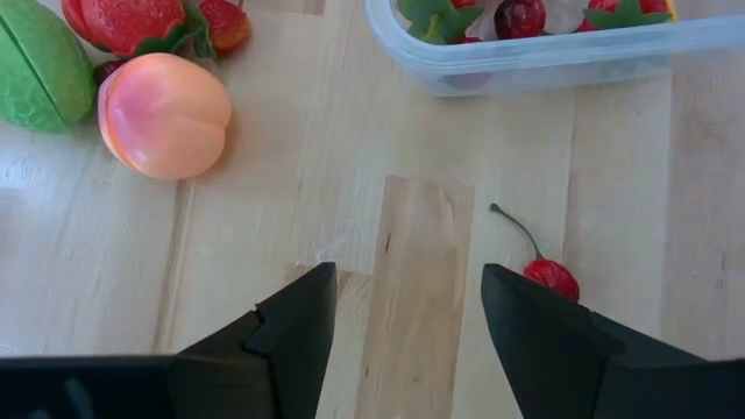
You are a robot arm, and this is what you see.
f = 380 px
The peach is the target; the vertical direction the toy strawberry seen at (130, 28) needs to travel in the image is down.
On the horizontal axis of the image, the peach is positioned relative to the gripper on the left.
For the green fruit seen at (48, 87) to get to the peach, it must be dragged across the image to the right.
